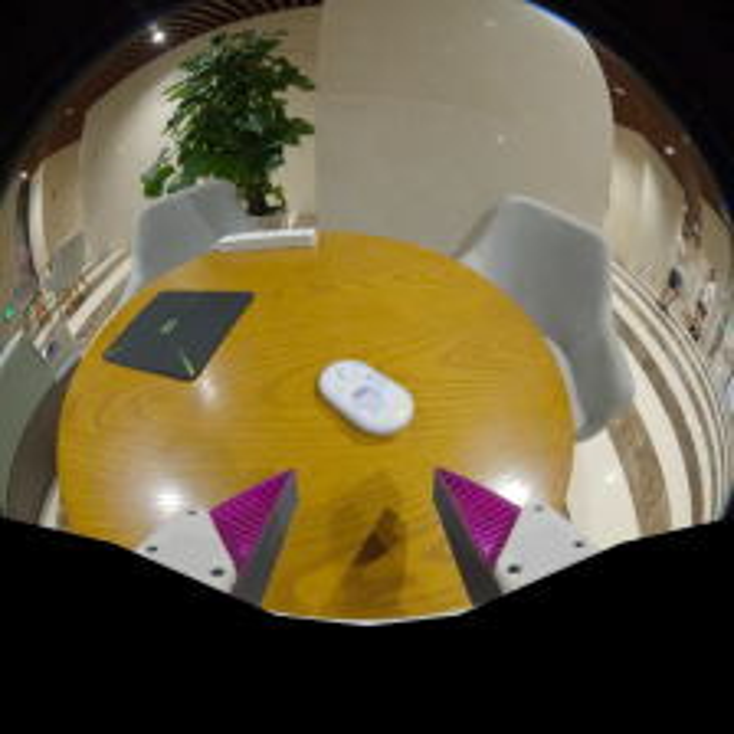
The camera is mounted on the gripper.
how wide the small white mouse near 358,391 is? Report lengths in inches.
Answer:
2.0 inches, roughly.
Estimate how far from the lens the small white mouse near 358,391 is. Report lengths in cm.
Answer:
27.7 centimeters or so.
